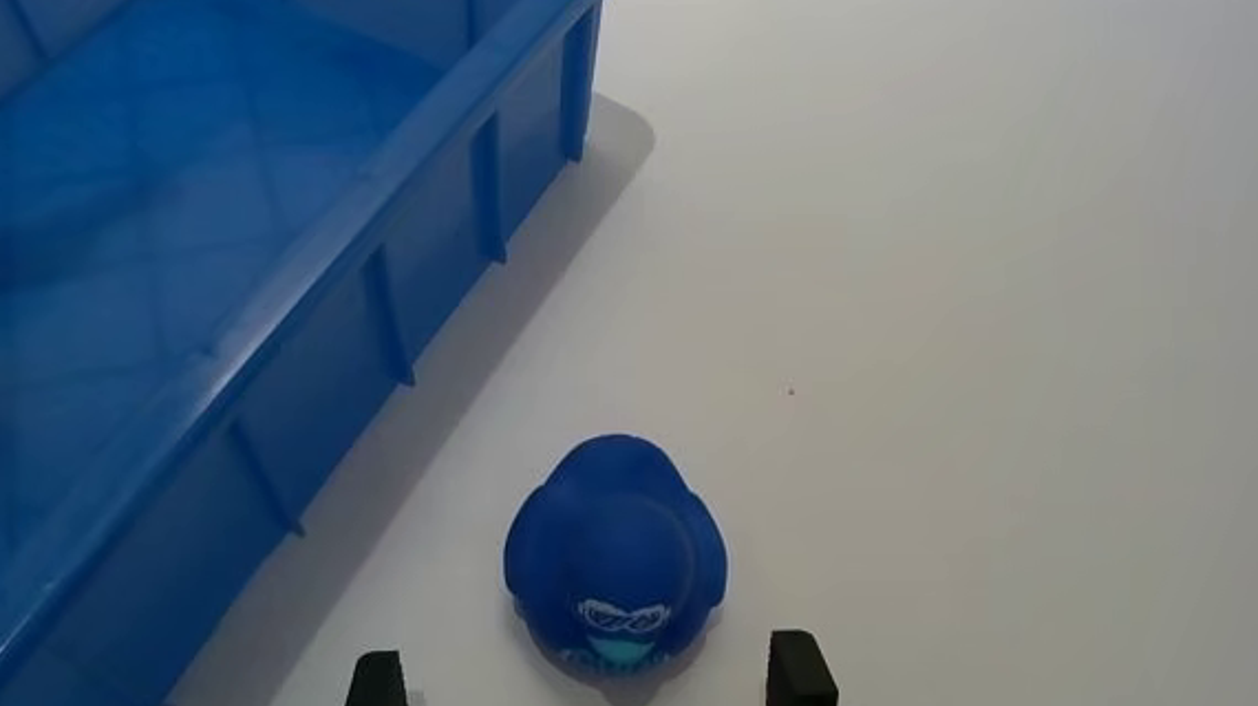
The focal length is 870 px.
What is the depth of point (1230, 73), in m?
0.312
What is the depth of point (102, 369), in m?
0.219
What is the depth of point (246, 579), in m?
0.194
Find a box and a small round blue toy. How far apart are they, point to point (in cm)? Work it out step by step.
Box: at (411, 206), depth: about 17.5 cm
Small round blue toy: at (616, 559), depth: about 16.3 cm
Difference in the image plane: about 8.0 cm
Depth difference = 17.5 - 16.3 = 1.2 cm
Total distance = sqrt(difference in the image plane^2 + depth difference^2) = sqrt(8.0^2 + 1.2^2) = 8.1 cm
